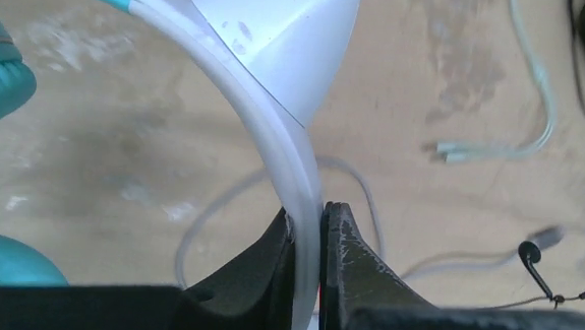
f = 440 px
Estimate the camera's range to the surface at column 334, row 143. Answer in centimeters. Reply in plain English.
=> In camera coordinates, the surface at column 334, row 143 has a depth of 37.7 cm.
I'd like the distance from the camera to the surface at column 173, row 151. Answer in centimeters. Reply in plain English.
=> From the lens, the surface at column 173, row 151 is about 34.6 cm away.
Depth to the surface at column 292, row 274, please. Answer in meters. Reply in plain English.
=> The range from the camera to the surface at column 292, row 274 is 0.118 m.
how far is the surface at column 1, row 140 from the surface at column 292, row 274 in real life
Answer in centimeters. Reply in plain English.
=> From the surface at column 292, row 274 to the surface at column 1, row 140 it is 28.5 cm.
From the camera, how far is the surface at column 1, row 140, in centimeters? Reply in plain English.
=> The z-distance from the camera to the surface at column 1, row 140 is 32.0 cm.
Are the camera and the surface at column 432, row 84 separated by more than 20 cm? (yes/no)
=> yes
